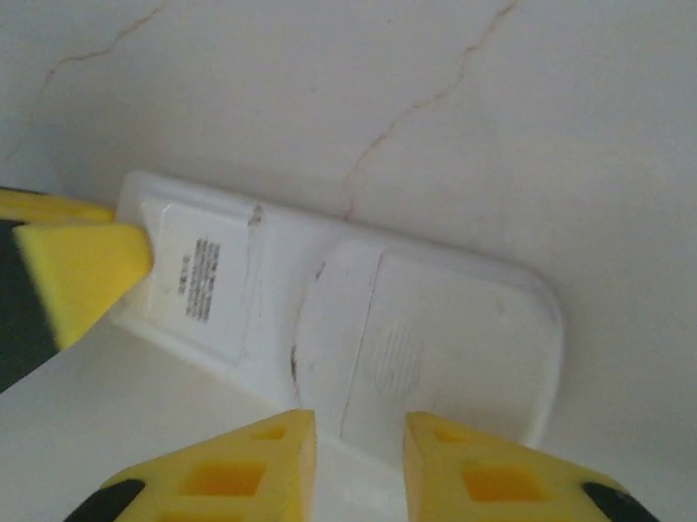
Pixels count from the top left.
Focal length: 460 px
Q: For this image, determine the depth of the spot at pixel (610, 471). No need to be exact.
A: around 4 inches
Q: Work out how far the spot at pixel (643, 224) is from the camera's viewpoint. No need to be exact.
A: around 4 inches
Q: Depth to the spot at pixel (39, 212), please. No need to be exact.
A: around 5 inches
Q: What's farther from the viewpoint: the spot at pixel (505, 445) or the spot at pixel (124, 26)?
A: the spot at pixel (124, 26)
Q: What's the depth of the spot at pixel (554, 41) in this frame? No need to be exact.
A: around 4 inches
